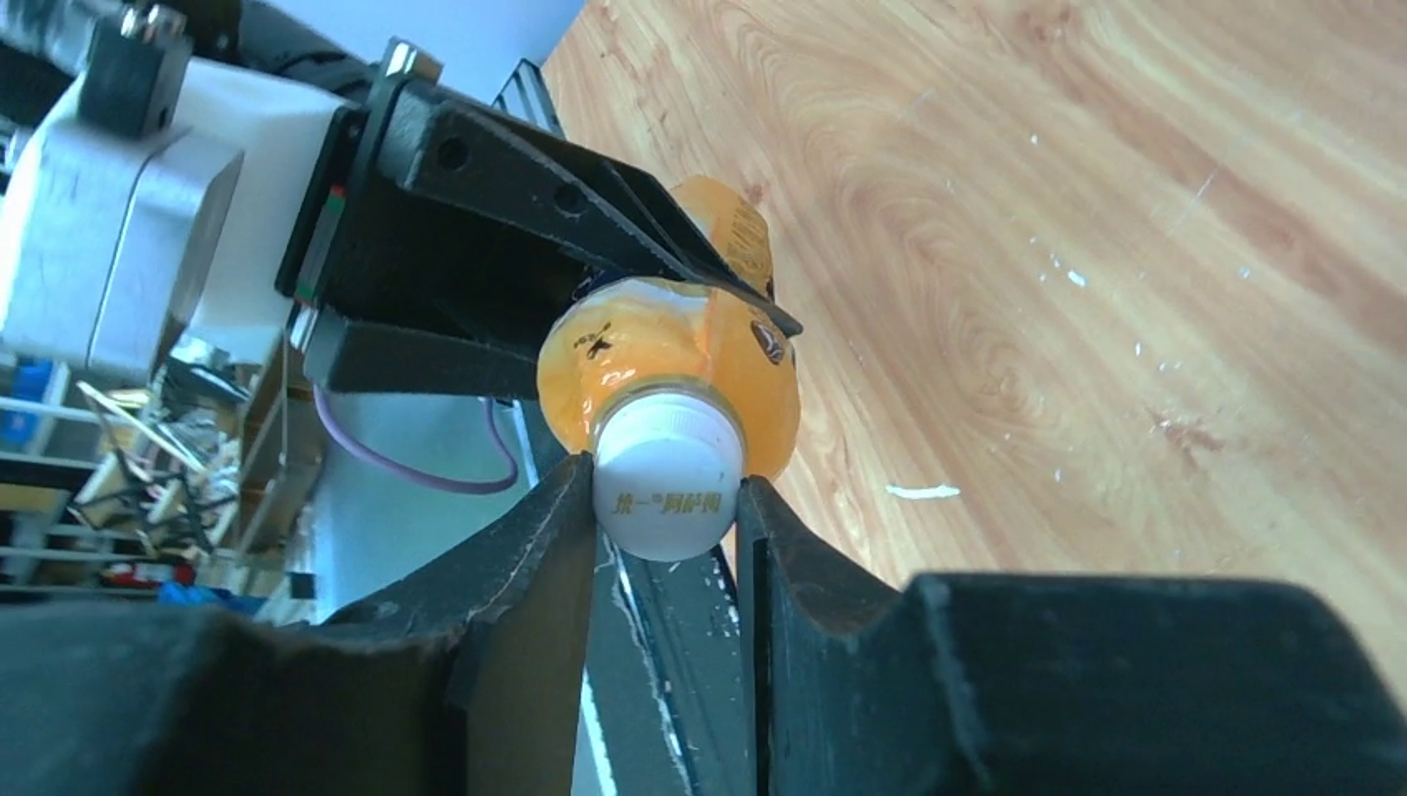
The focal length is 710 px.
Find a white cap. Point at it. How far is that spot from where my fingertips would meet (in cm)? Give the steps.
Where the fingertips would meet: at (667, 480), depth ≈ 14.9 cm
White cap: at (666, 485), depth ≈ 13.7 cm
Ahead = object depth - fingertip depth = 13.7 - 14.9 = -1.2 cm
Right of the fingertips ≈ 0.0 cm
Down from the fingertips ≈ 0.0 cm
Straight-line distance = √(ahead² + right² + down²) = √((-1.2)² + 0.0² + 0.0²) = 1.2 cm
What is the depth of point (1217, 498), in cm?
23.4
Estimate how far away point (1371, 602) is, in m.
0.203
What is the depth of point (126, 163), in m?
0.112
